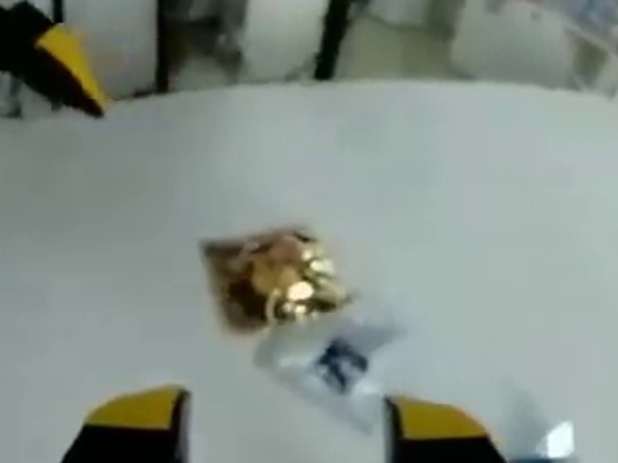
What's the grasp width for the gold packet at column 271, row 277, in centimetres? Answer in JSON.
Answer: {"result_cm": 6.5}
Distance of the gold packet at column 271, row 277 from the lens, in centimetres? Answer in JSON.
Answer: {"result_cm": 20.9}
